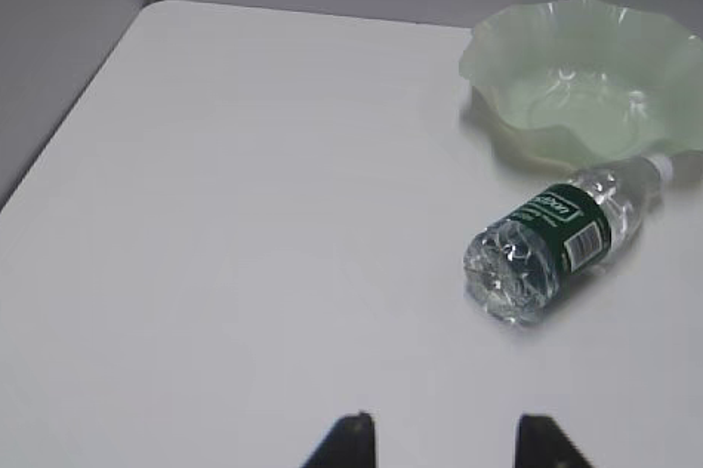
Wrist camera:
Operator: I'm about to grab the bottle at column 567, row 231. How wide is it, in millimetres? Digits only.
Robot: 56
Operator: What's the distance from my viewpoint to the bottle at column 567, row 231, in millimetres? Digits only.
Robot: 440
